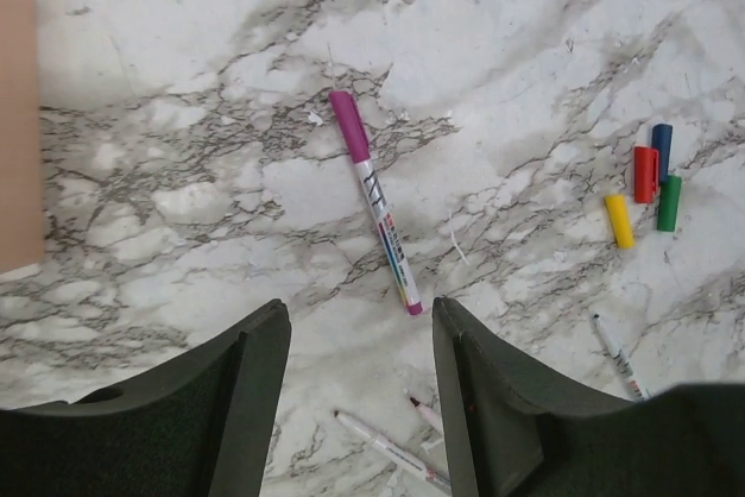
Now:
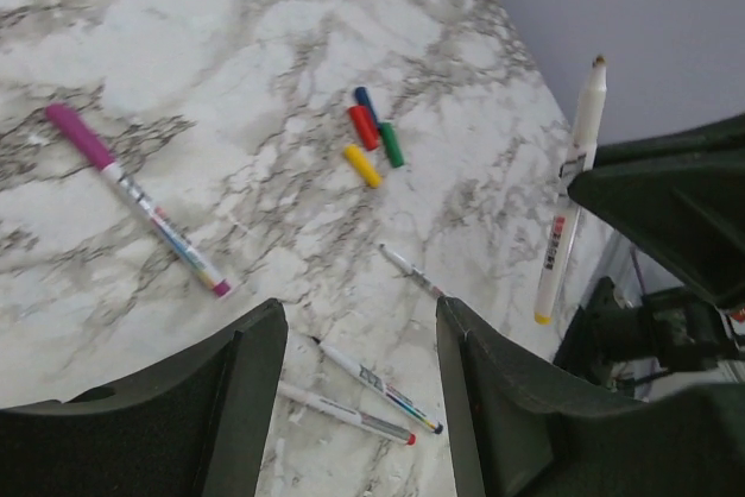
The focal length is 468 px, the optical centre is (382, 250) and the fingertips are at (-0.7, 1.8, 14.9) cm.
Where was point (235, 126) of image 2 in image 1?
[499, 141]
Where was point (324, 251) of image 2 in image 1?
[531, 300]
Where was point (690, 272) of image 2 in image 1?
out of view
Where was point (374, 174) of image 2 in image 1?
[629, 231]
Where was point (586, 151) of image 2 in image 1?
out of view
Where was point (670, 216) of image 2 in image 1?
out of view
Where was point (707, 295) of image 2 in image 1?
out of view
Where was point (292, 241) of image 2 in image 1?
[502, 281]
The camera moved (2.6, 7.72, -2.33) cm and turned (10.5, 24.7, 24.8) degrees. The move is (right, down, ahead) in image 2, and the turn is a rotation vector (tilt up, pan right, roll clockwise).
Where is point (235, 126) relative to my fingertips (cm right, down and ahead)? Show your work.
Match in image 1: (499, 141)
Lens distortion: small
With the camera's turn undone = (499, 141) rotated by (-10.5, -24.7, -24.8) degrees = (262, 233)
Parallax in y = 233 − 126 = 107 px
Pixels from centre = 233 − 250 = -17 px
Depth = (focal length × move down − pixels from centre × move ahead) ÷ parallax = (468 × 7.72 − (-17) × (-2.33)) ÷ 107 = (3612.96 − 39.61) ÷ 107 = 3573.35 ÷ 107 = 33.4 cm
Right of the camera = (x − centre x) × depth ÷ focal length = (235 − 382) × 33.4 ÷ 468 = -10.5 cm
Down from the camera = (y − centre y) × depth ÷ focal length = (126 − 250) × 33.4 ÷ 468 = -8.8 cm
Offset = (right, down, depth) − fingertips = (-10.5, -8.8, 33.4) − (-0.7, 1.8, 14.9) = (-9.8, -10.6, 18.5) cm
If I closed now, would that point be between the fingertips? no
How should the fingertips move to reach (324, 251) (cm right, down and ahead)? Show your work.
Match in image 1: (531, 300)
Lens distortion: small
With the camera's turn undone = (531, 300) rotated by (-10.5, -24.7, -24.8) degrees = (356, 360)
Parallax in y = 360 − 251 = 109 px
Pixels from centre = 360 − 250 = 110 px
Depth = (focal length × move down − pixels from centre × move ahead) ÷ parallax = (468 × 7.72 − 110 × (-2.33)) ÷ 109 = (3612.96 − (-256.3)) ÷ 109 = 3869.26 ÷ 109 = 35.5 cm
Right of the camera = (x − centre x) × depth ÷ focal length = (324 − 382) × 35.5 ÷ 468 = -4.4 cm
Down from the camera = (y − centre y) × depth ÷ focal length = (251 − 250) × 35.5 ÷ 468 = 0.1 cm
Offset = (right, down, depth) − fingertips = (-4.4, 0.1, 35.5) − (-0.7, 1.8, 14.9) = (-3.7, -1.7, 20.6) cm
If I closed now, would that point be between the fingertips? no
